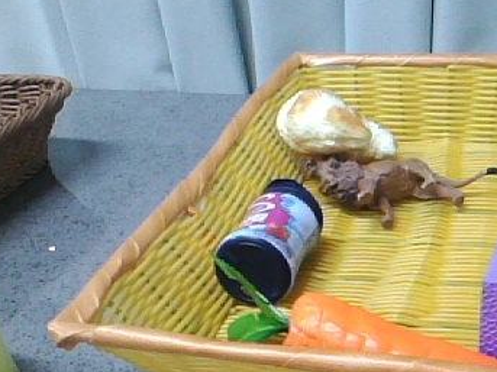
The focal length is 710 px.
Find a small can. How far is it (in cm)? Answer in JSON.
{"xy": [268, 246], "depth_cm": 39.8}
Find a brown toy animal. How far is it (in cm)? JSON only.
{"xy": [378, 184], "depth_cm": 49.7}
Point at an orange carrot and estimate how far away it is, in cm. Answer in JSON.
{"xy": [326, 322], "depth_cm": 34.3}
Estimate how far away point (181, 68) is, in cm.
77.2
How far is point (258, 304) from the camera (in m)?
0.390
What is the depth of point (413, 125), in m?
0.601
